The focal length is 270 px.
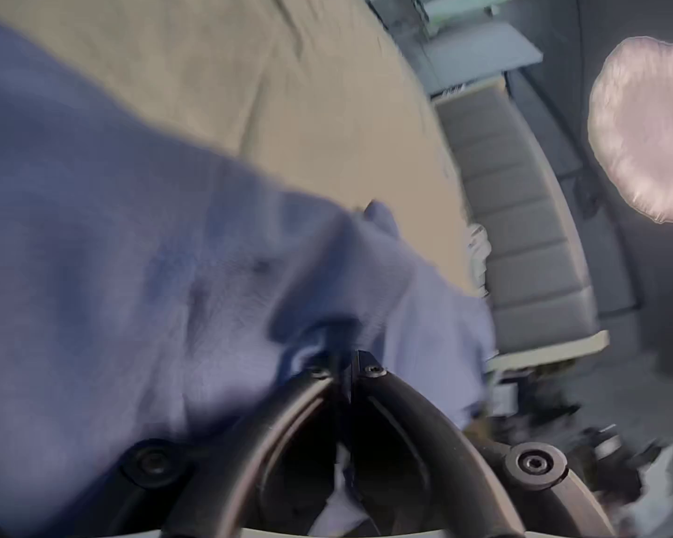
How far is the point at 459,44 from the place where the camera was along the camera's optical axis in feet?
7.307

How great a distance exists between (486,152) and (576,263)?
52.8 centimetres

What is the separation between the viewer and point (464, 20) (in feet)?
7.624

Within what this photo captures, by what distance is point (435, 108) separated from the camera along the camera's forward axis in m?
1.014

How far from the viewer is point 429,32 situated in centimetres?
239.0

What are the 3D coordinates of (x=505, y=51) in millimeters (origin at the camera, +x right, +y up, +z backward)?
(1841, 2291, -1797)

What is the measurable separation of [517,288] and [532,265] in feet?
0.292

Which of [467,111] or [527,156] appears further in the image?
[467,111]

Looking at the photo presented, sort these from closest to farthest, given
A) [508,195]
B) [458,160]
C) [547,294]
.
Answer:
1. [547,294]
2. [508,195]
3. [458,160]

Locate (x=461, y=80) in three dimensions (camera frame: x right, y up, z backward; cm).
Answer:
(129.1, 190.9, -205.7)

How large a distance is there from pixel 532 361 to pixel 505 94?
1073 millimetres

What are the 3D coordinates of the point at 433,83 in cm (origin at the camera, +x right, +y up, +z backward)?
(105.5, 198.9, -227.7)

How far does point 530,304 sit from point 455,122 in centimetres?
79.1

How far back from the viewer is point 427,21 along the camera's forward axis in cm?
231.5

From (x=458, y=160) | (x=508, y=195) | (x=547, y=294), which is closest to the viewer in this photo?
(x=547, y=294)

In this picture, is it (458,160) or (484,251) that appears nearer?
(484,251)

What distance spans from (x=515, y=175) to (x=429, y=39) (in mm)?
3422

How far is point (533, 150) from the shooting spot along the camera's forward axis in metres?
0.728

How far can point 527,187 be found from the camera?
2.390 ft

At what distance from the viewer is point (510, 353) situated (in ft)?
2.275

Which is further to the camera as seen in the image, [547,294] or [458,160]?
[458,160]

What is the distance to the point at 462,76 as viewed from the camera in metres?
2.061

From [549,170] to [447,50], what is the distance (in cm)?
290.2
